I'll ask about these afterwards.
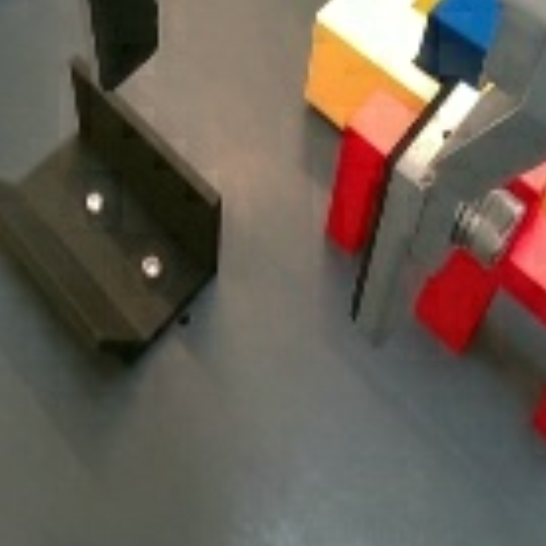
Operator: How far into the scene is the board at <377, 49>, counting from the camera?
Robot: The distance from the camera to the board at <377, 49> comes out to 0.371 m.
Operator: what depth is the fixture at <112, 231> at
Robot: From where the picture was taken, the fixture at <112, 231> is about 0.357 m away.
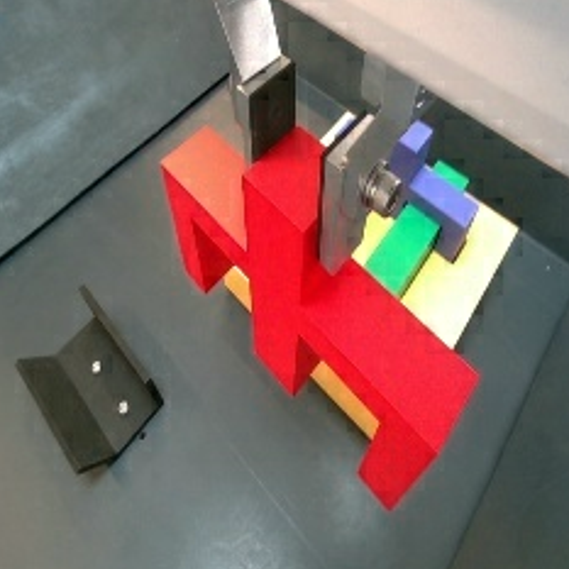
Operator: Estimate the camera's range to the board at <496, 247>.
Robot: The camera is separated from the board at <496, 247> by 0.399 m.
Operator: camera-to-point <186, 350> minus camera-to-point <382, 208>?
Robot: From the viewpoint, point <186, 350> is farther than point <382, 208> by approximately 0.298 m.
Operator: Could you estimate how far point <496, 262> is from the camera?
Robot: The range from the camera to point <496, 262> is 0.391 m.
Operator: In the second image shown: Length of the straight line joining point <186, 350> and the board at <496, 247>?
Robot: Straight-line distance, point <186, 350> to the board at <496, 247>: 0.340 m.
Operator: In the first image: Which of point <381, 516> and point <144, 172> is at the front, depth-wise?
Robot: Comparing point <381, 516> and point <144, 172>, the smaller distance from the camera belongs to point <381, 516>.
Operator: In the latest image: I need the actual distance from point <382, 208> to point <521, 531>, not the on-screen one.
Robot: Point <521, 531> lies at a distance from point <382, 208> of about 0.291 m.
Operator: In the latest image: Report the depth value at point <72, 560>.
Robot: The distance from the camera to point <72, 560> is 0.330 m.
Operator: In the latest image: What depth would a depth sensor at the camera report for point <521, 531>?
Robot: The distance from the camera to point <521, 531> comes out to 0.298 m.
